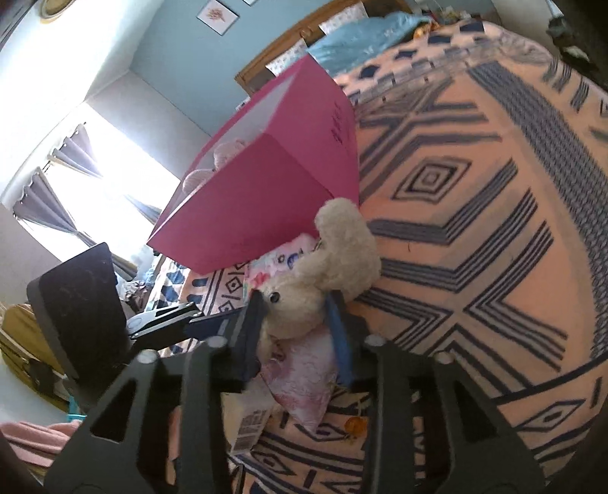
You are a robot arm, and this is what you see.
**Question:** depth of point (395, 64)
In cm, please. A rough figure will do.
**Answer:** 29

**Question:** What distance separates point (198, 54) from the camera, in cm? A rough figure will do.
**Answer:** 175

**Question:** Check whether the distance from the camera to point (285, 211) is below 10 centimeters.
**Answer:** No

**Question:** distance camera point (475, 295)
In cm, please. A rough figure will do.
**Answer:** 10

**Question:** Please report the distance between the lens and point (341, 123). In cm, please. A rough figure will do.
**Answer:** 23

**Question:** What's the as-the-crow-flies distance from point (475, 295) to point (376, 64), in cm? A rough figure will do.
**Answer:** 44

